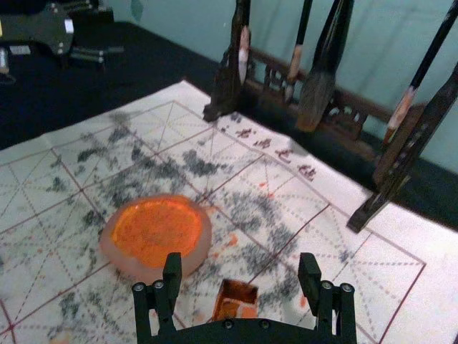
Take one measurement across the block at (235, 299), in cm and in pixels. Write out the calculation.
Actual size ≈ 2.9 cm
Edges: (216, 299), (257, 299)
Size in the image = 257 - 216 = 41 px
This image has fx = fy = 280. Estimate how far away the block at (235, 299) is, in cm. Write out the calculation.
Depth = focal length × actual size / size in the image = 280 × 2.9 / 41 = 19.8 cm
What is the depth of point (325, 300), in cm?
13.3
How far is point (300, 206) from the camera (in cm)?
29.8
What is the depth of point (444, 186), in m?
0.33
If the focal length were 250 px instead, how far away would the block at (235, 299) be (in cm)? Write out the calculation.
Depth = focal length × actual size / size in the image = 250 × 2.9 / 41 = 17.7 cm
